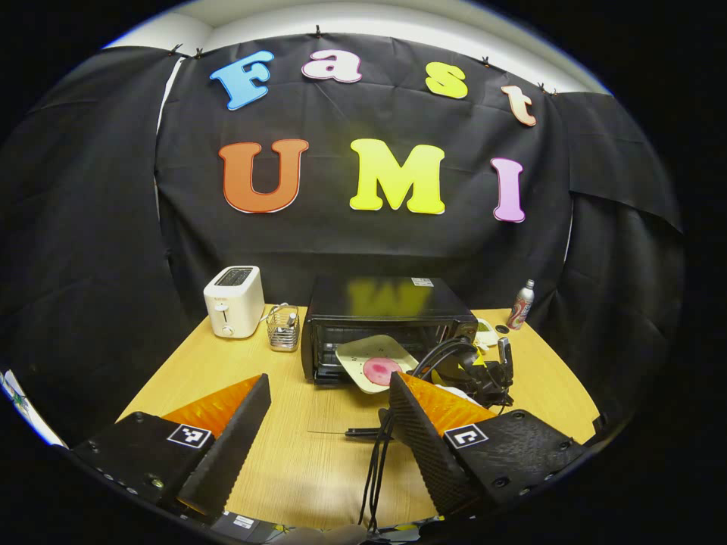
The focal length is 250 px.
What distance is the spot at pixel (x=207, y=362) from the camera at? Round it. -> About 44 centimeters.
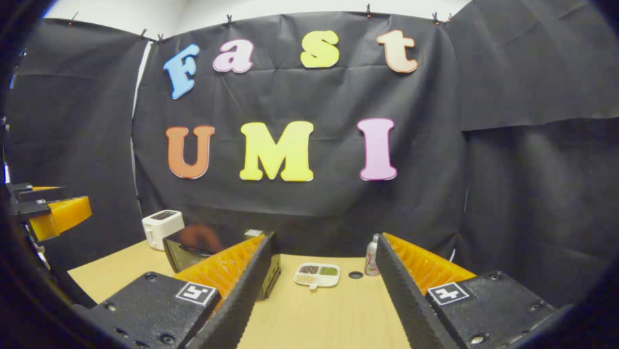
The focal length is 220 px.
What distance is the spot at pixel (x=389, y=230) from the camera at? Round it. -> About 89 centimeters.
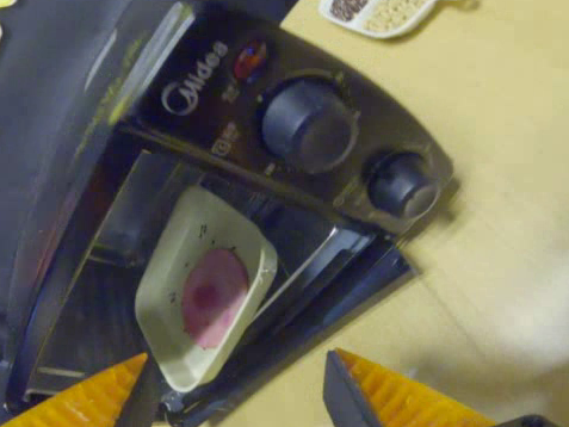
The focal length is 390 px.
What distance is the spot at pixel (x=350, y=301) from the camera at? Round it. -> About 23 centimeters.
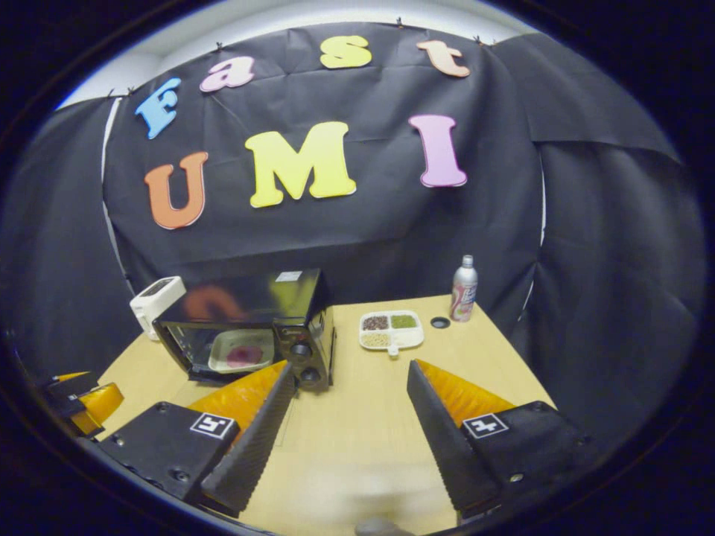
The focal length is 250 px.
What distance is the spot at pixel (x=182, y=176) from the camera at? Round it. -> About 60 centimeters.
